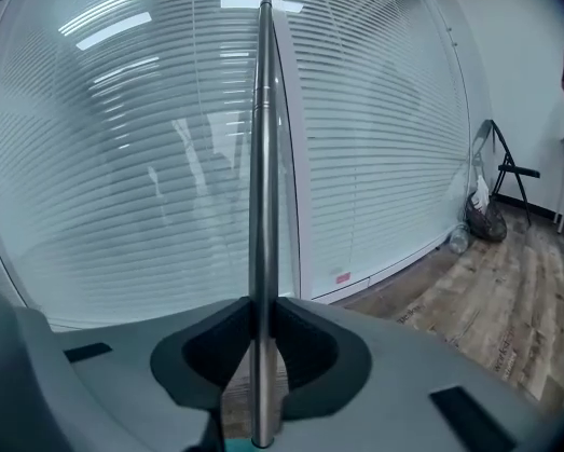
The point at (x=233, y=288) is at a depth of 350 mm.
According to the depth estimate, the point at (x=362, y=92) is 277 mm from the camera.
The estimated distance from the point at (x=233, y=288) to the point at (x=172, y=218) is 204 mm.
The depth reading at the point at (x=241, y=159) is 261 mm.
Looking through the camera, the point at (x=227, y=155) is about 251 mm away.
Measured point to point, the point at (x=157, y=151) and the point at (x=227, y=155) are 121 mm apart.
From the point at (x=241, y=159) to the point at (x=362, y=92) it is 307 mm.
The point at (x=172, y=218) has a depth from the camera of 257 mm.
